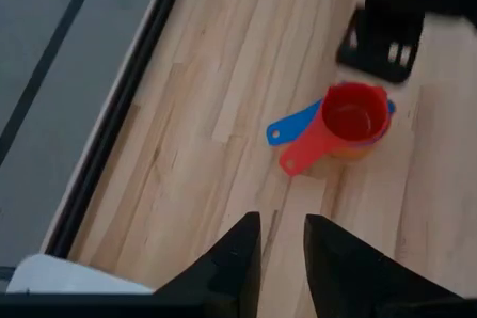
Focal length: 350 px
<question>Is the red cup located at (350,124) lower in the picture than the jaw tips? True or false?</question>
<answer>False.</answer>
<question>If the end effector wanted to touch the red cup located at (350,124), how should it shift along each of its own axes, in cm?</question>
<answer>10.6 to the right, 3.7 down, 32.8 forward</answer>
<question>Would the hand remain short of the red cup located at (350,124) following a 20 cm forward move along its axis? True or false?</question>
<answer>True.</answer>
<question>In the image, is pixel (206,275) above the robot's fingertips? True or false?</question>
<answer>False.</answer>
